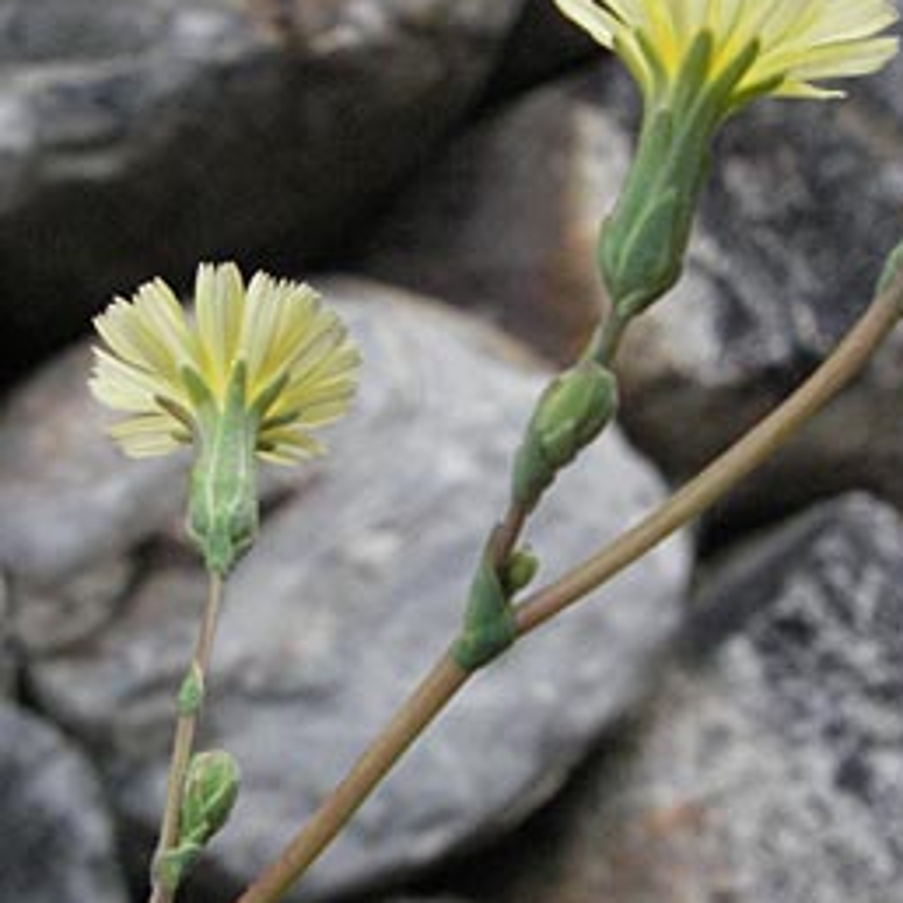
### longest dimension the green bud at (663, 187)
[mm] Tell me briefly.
The true length of the green bud at (663, 187), not its pixel size, is 13mm.

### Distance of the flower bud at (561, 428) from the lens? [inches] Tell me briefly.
The flower bud at (561, 428) is at a depth of 5.8in.

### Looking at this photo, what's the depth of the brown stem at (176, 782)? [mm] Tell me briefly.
The estimated depth of the brown stem at (176, 782) from the camera is 161mm.

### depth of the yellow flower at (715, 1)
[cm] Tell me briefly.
The distance from the camera to the yellow flower at (715, 1) is 14.9cm.

